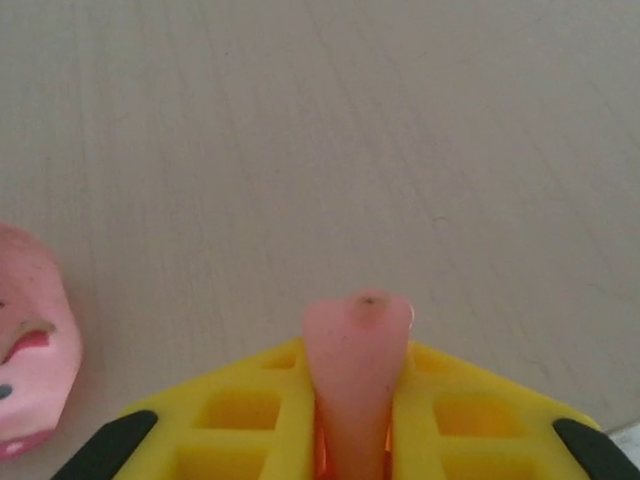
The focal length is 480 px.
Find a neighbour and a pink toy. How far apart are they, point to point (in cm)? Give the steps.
Neighbour: at (10, 341), depth ~ 8.5 cm
Pink toy: at (356, 378), depth ~ 7.4 cm
Difference across the image ~ 6.2 cm
Depth difference = 8.5 - 7.4 = 1.1 cm
Straight-line distance = sqrt(difference across the image**2 + depth difference**2) = sqrt(6.2**2 + 1.1**2) = 6.3 cm
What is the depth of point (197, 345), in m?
0.110
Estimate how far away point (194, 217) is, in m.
0.127
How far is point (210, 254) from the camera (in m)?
0.122
